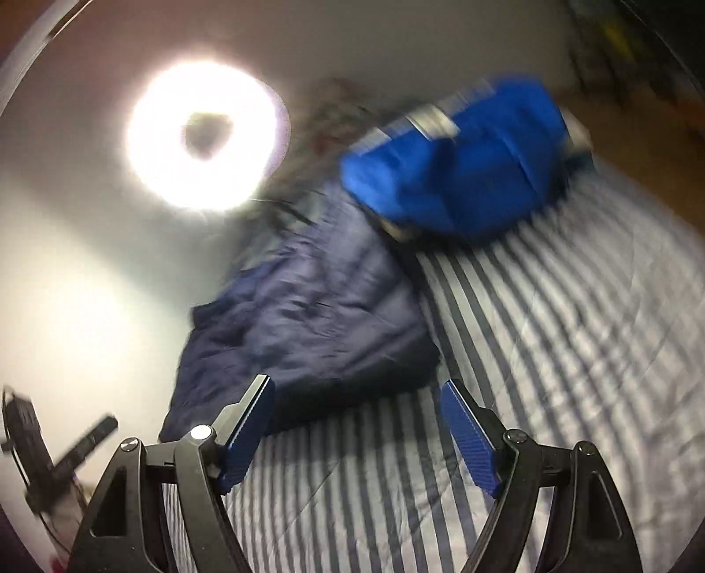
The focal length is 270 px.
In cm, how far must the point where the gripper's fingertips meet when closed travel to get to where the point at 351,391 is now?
13.8

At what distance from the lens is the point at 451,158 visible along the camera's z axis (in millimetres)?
264

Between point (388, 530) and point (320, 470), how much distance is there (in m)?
0.099

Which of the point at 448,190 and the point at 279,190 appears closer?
the point at 448,190

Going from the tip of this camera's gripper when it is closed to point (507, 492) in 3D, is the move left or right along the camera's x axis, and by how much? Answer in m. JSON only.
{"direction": "right", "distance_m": 0.037}

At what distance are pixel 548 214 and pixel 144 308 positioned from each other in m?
0.849

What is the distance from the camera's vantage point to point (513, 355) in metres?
0.203

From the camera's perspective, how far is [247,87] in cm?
36.2

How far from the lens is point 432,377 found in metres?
0.238

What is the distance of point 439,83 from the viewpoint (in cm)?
103.1

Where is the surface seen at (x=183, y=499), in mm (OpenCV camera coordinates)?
(-41, 47, 42)

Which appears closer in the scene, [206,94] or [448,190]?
[448,190]

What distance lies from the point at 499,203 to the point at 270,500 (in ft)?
1.424

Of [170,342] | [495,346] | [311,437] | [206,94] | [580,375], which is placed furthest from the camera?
[170,342]

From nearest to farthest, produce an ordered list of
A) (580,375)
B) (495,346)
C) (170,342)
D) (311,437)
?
(580,375) → (495,346) → (311,437) → (170,342)

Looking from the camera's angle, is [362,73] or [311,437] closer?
[311,437]

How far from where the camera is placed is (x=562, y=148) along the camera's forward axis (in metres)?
0.217

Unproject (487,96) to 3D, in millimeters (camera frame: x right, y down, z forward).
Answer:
(188, -298, 271)

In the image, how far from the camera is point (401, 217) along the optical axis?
0.974ft

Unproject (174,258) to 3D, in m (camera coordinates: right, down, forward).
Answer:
(-0.567, -0.143, 0.705)

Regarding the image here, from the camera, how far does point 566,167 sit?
23.8 centimetres

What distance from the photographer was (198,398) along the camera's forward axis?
1.390 ft

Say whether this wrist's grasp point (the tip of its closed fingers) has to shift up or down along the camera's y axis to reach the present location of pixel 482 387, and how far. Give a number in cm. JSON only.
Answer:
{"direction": "down", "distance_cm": 3.4}

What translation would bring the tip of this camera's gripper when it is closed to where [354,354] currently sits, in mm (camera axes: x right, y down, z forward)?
(-2, 13, 137)

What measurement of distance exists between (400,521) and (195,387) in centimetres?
45.3

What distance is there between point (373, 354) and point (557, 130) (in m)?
0.341

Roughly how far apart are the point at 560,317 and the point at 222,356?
511mm
